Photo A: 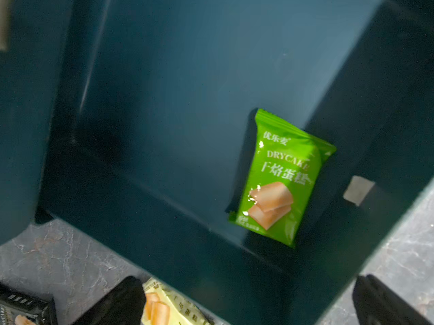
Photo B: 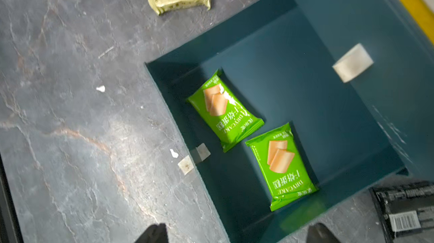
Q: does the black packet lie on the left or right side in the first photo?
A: left
